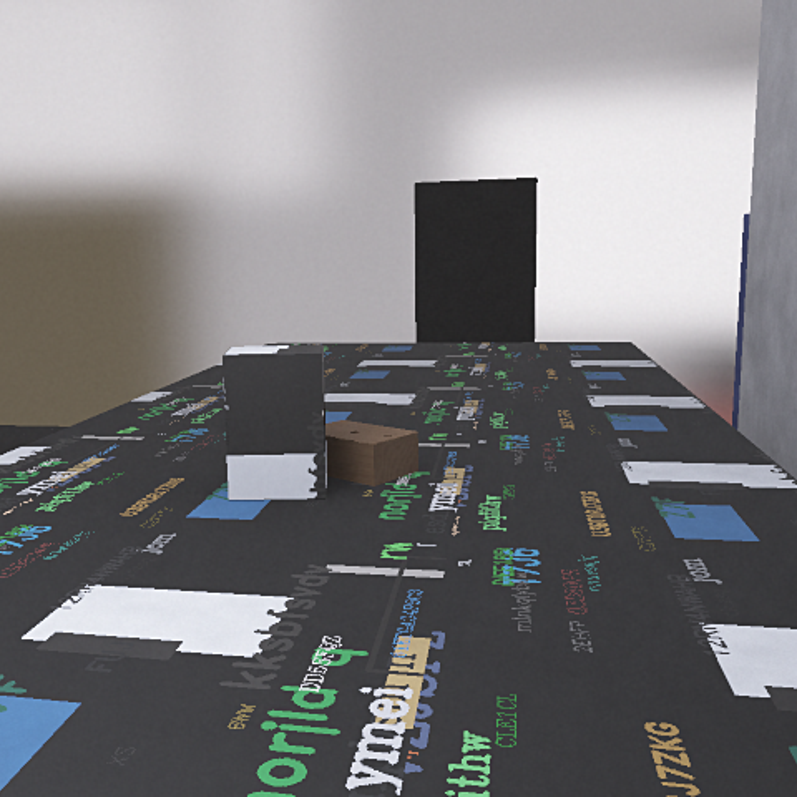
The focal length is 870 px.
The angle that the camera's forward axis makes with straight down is 80 degrees.
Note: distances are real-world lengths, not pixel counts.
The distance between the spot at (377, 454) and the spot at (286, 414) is 8 cm.
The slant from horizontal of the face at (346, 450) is 90 degrees.
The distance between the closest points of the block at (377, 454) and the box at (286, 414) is 1 cm.
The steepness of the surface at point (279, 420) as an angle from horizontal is 90 degrees.
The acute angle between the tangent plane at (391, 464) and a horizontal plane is 90 degrees.
